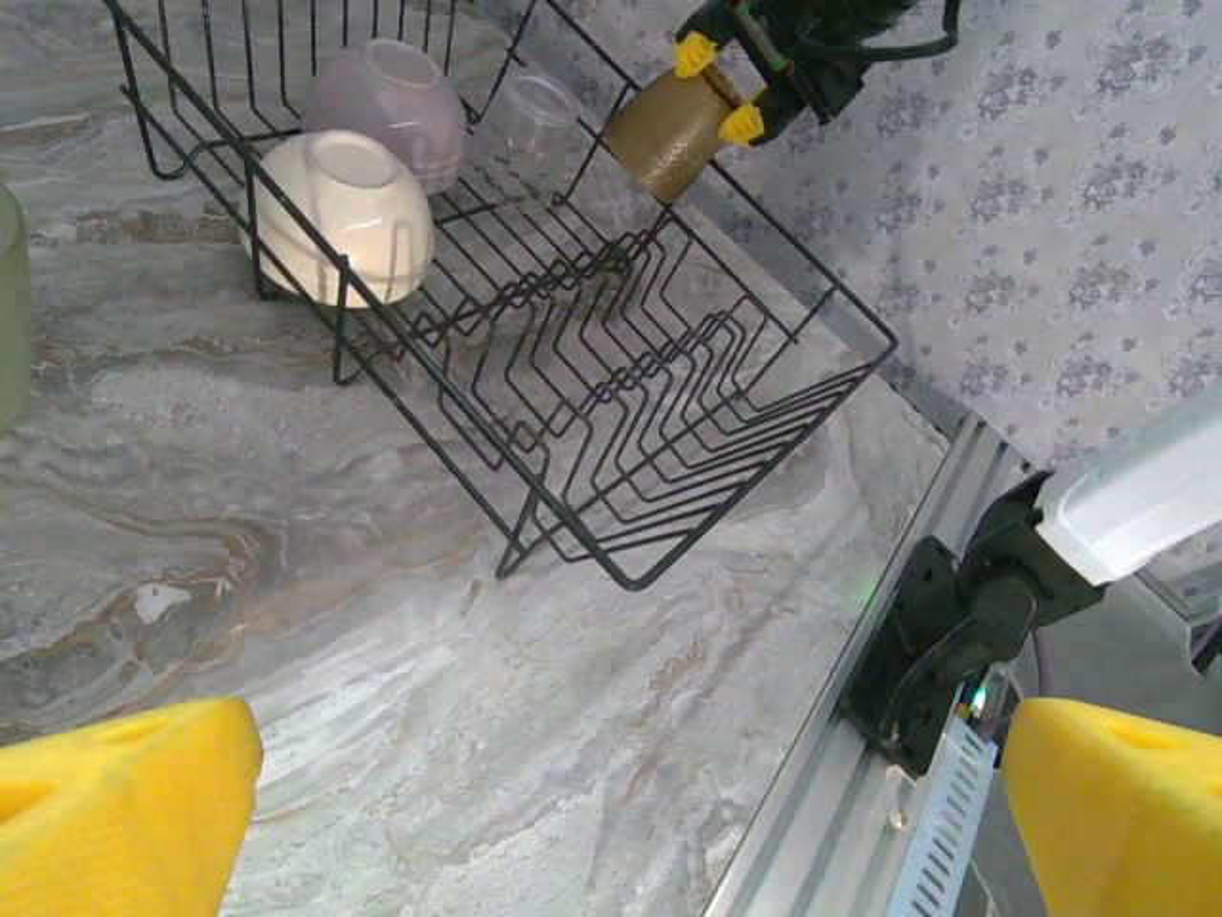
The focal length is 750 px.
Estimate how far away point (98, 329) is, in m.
0.399
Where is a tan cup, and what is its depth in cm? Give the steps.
Position in the image: (663, 142)
Edge pixels: (629, 173), (725, 77)
Span in the image = √((725 − 629)² + (173 − 77)²) = 136 px
Actual span ≈ 8.6 cm
Distance = focal length × actual span / span in the image = 750 × 8.6 / 136 = 47.4 cm
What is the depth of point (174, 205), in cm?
46.5
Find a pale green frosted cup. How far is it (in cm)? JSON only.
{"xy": [14, 249], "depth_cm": 28.8}
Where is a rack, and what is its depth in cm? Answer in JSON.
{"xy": [676, 402], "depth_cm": 55.4}
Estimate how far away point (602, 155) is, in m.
0.715
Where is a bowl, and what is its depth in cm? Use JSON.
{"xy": [384, 90], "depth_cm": 48.0}
